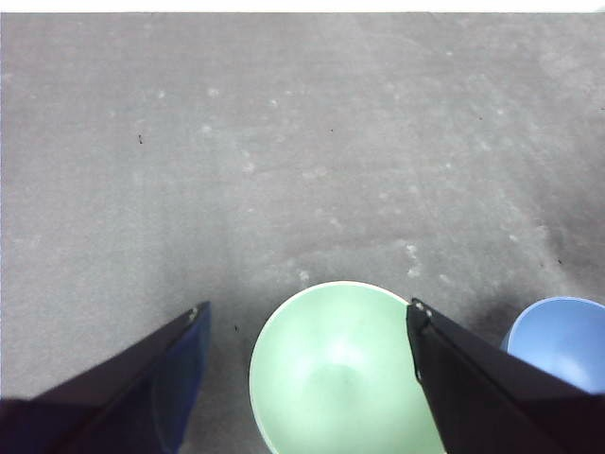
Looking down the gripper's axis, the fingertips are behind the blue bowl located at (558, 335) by 21.8 cm.
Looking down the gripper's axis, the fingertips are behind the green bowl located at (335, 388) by 17.6 cm.
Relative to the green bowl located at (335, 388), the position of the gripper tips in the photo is higher.
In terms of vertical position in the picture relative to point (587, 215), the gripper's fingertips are further down.
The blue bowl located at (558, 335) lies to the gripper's right.
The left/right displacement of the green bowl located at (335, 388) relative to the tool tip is 2.1 cm right.
